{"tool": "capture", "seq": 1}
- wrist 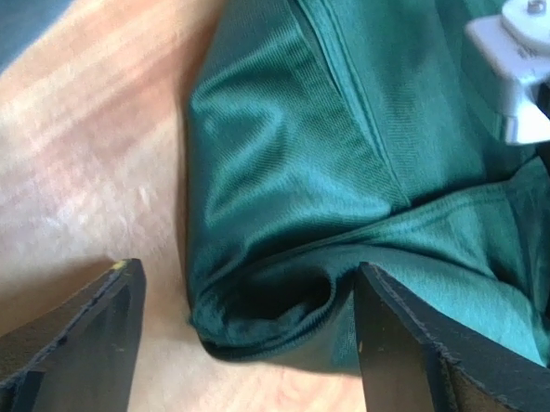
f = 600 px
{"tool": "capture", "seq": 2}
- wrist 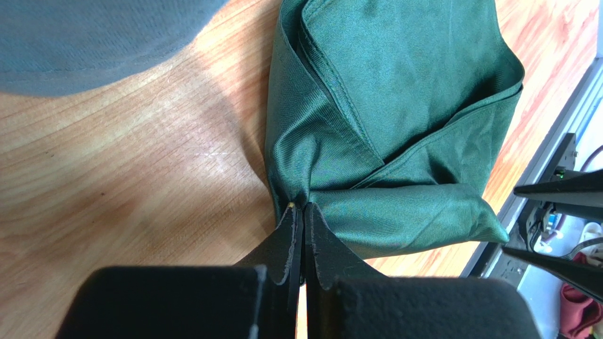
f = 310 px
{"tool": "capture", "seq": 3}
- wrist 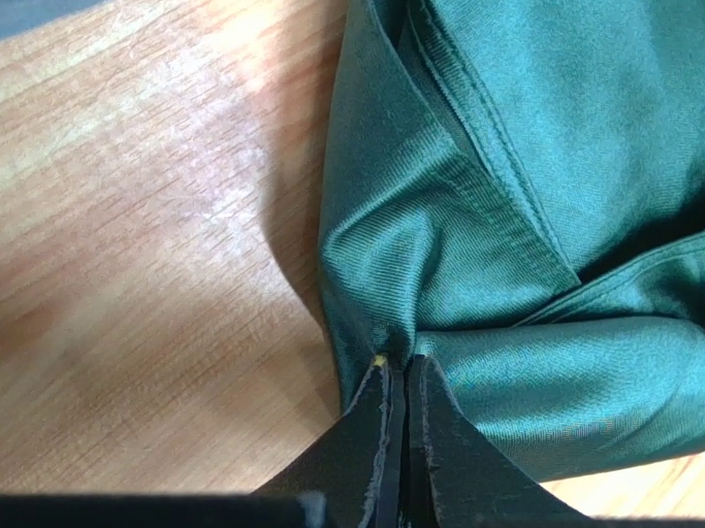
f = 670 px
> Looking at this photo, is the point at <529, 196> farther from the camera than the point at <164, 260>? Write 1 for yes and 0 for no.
1
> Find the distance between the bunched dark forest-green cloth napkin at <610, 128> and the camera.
18.6cm.
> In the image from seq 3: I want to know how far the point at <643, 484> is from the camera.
24.3cm.
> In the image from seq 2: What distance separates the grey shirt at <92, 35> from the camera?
9.3cm.
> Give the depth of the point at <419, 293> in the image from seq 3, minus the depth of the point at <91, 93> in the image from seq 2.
5.8cm.
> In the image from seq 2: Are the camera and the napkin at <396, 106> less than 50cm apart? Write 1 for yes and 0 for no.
1
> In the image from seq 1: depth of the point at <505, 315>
24.0cm.
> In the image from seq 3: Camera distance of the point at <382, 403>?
11.0cm.
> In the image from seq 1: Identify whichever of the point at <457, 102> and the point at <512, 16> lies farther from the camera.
The point at <457, 102>.
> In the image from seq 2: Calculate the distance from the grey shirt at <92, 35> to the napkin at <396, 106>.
16.1cm.
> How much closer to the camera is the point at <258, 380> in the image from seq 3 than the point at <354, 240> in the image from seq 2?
2.7cm.
